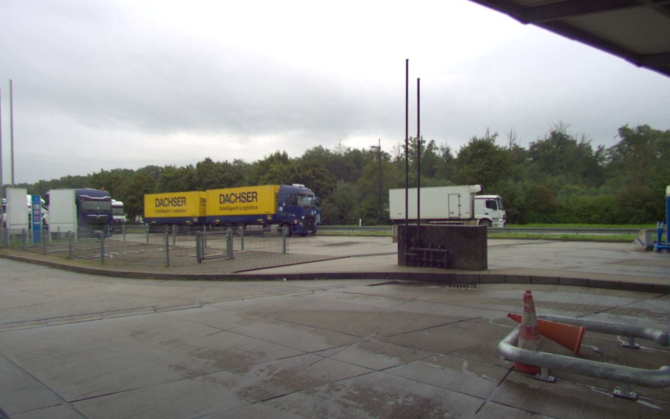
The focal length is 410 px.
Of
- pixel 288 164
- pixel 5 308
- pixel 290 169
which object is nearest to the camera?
pixel 5 308

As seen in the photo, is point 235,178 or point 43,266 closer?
point 43,266

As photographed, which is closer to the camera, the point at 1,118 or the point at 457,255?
the point at 457,255

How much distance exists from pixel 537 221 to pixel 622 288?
36.2 m

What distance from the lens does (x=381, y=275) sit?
9.54 m

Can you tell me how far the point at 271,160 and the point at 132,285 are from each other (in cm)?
4864

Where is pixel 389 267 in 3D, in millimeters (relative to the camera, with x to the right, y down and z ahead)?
(1408, 1464, 10677)

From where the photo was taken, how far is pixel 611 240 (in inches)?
864

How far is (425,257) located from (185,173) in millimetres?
59370

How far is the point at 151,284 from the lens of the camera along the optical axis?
30.0ft

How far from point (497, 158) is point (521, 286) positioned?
122 feet

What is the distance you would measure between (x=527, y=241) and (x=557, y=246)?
322cm

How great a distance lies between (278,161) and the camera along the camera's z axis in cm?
5651

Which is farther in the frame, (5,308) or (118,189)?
(118,189)

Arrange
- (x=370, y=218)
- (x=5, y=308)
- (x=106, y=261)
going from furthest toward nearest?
1. (x=370, y=218)
2. (x=106, y=261)
3. (x=5, y=308)

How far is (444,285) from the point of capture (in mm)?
9355

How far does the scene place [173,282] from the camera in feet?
31.1

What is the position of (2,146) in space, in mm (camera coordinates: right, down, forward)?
(-21907, -4018, 25931)

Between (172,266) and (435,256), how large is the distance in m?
7.11

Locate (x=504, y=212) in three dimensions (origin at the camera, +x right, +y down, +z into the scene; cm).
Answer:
(1441, 24, 3540)

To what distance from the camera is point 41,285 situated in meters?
9.34

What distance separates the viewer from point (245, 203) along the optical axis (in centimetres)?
3300

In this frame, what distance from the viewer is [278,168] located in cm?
5600
